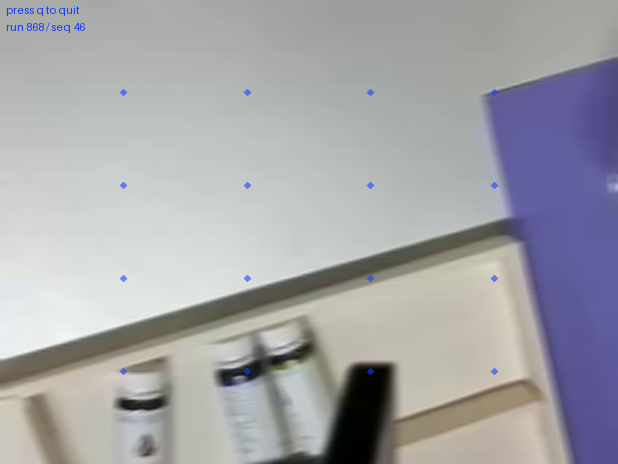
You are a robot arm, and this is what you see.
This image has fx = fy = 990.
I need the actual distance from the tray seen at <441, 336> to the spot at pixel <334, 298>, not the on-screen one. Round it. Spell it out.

seven centimetres

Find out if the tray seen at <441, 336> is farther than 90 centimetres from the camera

no

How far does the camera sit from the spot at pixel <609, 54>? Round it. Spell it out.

fifty-one centimetres

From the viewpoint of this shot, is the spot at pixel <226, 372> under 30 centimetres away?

no

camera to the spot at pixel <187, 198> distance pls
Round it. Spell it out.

fifty centimetres

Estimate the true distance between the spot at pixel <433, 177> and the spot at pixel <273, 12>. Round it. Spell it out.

eleven centimetres

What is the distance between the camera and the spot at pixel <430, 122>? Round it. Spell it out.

fifty-one centimetres

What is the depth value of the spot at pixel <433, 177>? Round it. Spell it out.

fifty-one centimetres

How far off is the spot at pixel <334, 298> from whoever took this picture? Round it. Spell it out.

fifty-one centimetres

